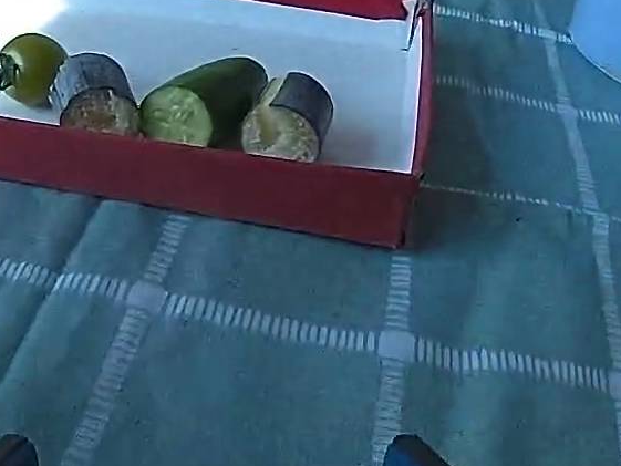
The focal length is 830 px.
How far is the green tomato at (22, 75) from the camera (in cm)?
37.9
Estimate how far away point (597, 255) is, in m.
0.327
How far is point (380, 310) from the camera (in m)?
0.296
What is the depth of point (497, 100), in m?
0.424
